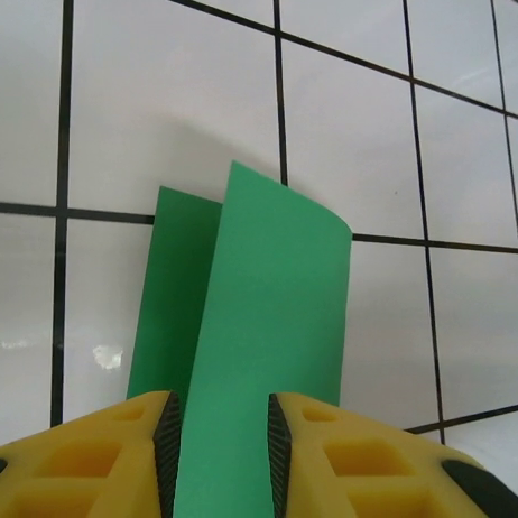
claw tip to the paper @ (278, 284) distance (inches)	3
